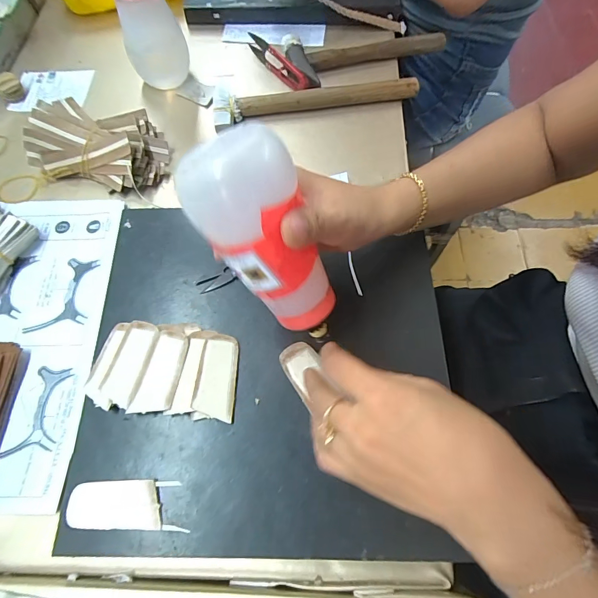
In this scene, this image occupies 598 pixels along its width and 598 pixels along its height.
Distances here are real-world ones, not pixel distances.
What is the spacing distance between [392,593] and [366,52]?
1.895 feet

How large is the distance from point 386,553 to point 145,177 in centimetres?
41.7

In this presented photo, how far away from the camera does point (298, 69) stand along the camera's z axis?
45.6cm

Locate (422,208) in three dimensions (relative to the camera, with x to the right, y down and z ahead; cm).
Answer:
(9.7, -7.1, 28.6)

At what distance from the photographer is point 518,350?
353mm

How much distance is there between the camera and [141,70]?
452mm

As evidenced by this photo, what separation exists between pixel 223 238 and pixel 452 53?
22.55 inches

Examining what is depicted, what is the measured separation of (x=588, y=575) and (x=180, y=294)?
322mm

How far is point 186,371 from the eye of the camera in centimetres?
29.8

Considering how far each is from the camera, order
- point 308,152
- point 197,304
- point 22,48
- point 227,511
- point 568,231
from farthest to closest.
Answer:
point 568,231 → point 22,48 → point 308,152 → point 197,304 → point 227,511

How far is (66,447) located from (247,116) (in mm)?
398

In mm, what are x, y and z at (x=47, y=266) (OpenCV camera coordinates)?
(-258, -33, 373)

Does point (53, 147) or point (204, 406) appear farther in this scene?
point (53, 147)

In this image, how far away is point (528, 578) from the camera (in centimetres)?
17.1

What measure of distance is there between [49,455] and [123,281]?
0.521 feet

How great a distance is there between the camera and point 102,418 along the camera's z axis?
11.58 inches

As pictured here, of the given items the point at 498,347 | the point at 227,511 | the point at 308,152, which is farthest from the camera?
the point at 308,152

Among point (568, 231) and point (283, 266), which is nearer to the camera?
point (283, 266)

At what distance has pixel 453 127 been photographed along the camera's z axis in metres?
0.666

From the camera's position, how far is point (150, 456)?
0.284 meters

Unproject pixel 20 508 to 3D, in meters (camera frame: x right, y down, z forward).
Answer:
(-0.220, 0.166, 0.287)

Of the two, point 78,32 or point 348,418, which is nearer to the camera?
point 348,418

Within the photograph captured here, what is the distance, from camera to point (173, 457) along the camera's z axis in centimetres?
28.4
